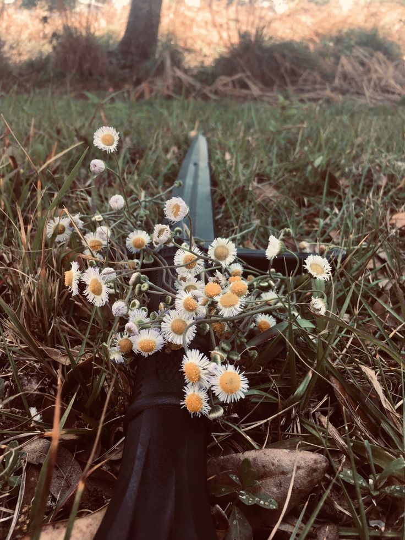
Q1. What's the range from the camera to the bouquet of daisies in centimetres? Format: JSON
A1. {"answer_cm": 24.8}

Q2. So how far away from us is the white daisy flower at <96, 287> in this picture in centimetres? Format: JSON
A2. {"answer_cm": 25.6}

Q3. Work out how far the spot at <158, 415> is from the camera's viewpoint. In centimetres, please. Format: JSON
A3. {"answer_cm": 21.5}

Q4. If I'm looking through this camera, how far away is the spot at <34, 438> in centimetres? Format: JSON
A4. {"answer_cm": 23.4}

